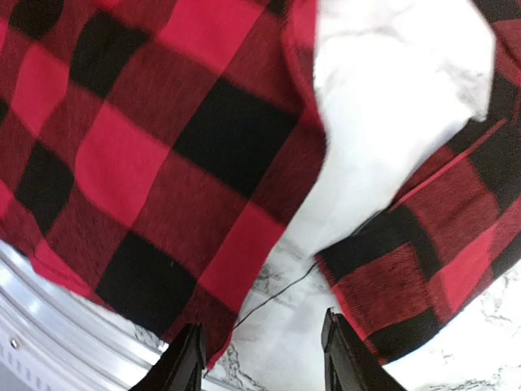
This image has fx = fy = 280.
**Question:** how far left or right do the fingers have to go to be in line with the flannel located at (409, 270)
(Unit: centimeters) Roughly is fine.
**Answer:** 7 cm to the right.

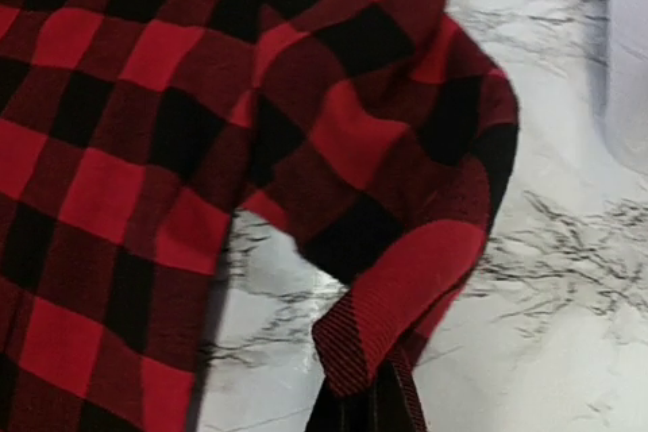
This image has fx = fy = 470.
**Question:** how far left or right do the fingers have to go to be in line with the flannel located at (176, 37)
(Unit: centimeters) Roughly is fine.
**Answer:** 9 cm to the left.

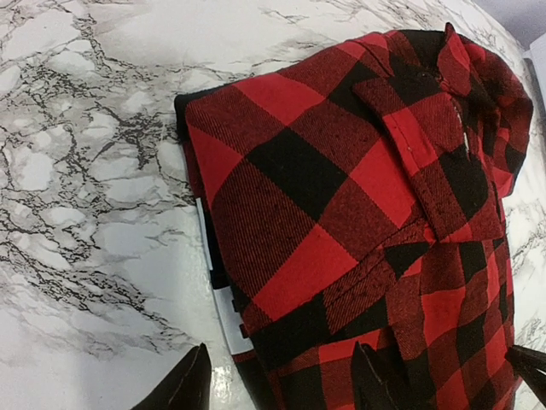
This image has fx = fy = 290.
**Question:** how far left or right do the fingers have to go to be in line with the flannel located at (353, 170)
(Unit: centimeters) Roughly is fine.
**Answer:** 3 cm to the right.

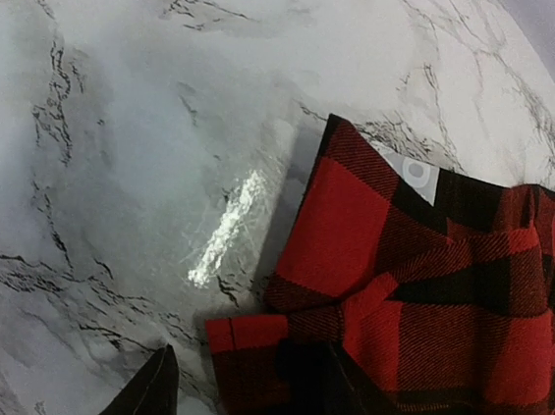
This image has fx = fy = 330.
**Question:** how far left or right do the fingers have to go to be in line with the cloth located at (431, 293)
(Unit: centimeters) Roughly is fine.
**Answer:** 7 cm to the right.

